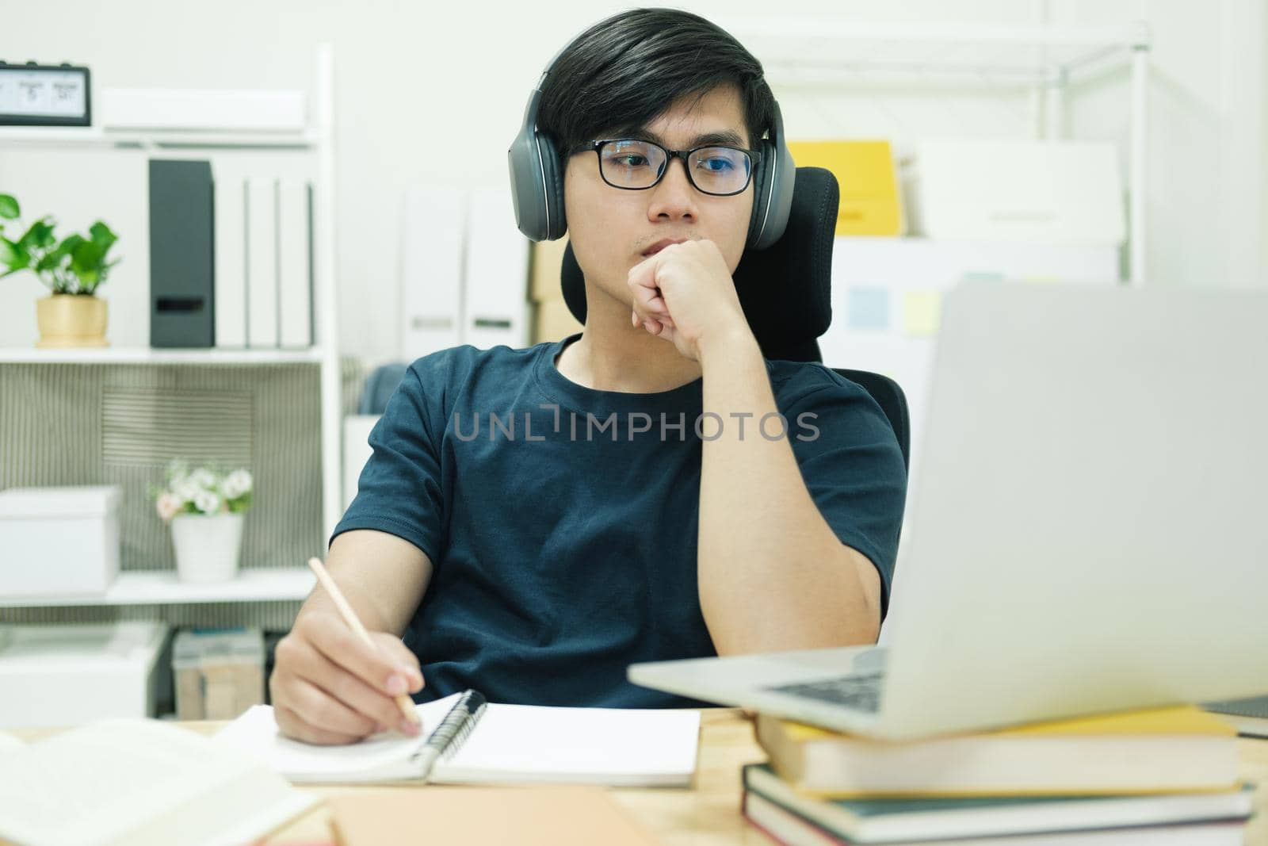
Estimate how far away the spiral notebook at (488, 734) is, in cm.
65.1
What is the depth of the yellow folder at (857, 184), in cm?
231.1
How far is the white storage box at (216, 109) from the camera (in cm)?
187.1
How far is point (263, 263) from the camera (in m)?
1.872
